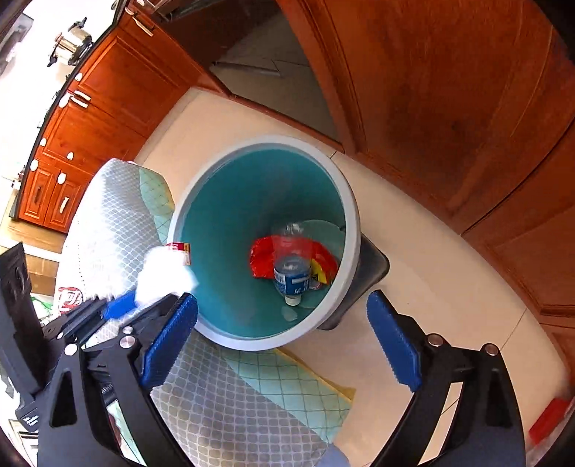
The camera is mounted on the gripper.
<question>The spot at (440, 172) is how far from the camera? Roughly is fine.</question>
<answer>Somewhere near 32 centimeters.</answer>
<question>The spot at (392, 84) is how far from the camera? Roughly is fine.</question>
<answer>Somewhere near 23 centimeters.</answer>
<question>The spot at (400, 178) is how far from the camera? Roughly is fine.</question>
<answer>Somewhere near 47 centimeters.</answer>
<question>The spot at (304, 306) is how far from the camera? Roughly is fine.</question>
<answer>Somewhere near 41 centimeters.</answer>
